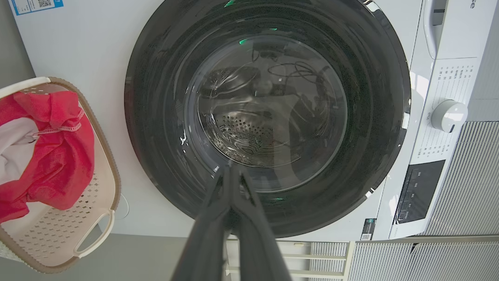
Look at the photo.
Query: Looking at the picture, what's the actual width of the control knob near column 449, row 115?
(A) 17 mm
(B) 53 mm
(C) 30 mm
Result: B
